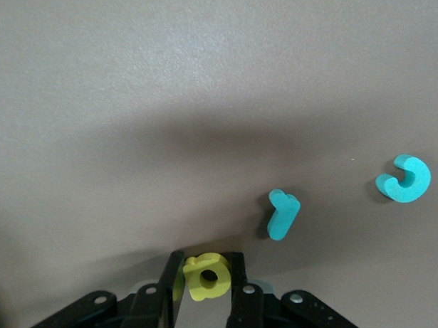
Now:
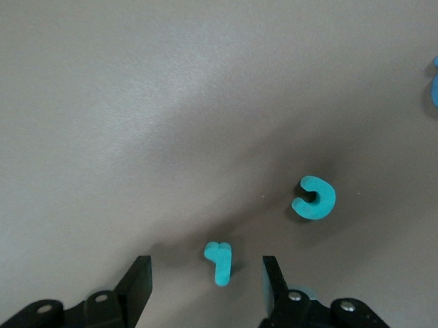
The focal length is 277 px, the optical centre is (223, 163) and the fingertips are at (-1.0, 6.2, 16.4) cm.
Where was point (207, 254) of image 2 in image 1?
[272, 198]
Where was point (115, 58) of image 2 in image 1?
out of view
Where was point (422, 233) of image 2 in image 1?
out of view
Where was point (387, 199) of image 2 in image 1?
out of view
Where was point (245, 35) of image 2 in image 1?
out of view
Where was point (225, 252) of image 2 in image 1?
[293, 203]
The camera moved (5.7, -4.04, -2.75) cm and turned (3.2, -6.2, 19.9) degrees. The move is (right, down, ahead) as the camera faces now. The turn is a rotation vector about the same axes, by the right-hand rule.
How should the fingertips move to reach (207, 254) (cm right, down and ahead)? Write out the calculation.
Same point in image 1: (272, 198)
Lens distortion: small
Without the rotation = (272, 198) rotated by (-3.2, 6.2, -19.9) degrees = (316, 190)
Disparity in x = 316 − 207 = 109 px
Pixels from centre = 316 − 223 = 93 px
Depth = (focal length × move right − pixels from centre × move ahead) / disparity = (277 × 5.7 − 93 × (-2.75)) / 109 = (1578.9 − (-255.75)) / 109 = 1834.65 / 109 = 16.8 cm
Right of the camera = (x − centre x) × depth / focal length = (207 − 223) × 16.8 / 277 = -1.0 cm
Down from the camera = (y − centre y) × depth / focal length = (254 − 163) × 16.8 / 277 = 5.5 cm
From the fingertips = (right, down, depth) − fingertips = (-1.0, 5.5, 16.8) − (-1.0, 6.2, 16.4) = (0.0, -0.7, 0.4) cm
Between the fingers? maybe
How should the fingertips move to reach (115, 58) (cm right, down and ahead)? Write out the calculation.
Same point in image 1: out of view, so can't triangulate
Estimated depth ≈ 15.4 cm
Right of the camera = (x − centre x) × depth / focal length = (115 − 223) × 15.4 / 277 = -6.0 cm
Down from the camera = (y − centre y) × depth / focal length = (58 − 163) × 15.4 / 277 = -5.8 cm
From the fingertips = (right, down, depth) − fingertips = (-6.0, -5.8, 15.4) − (-1.0, 6.2, 16.4) = (-5.0, -12.0, -1.0) cm
Between the fingers? no
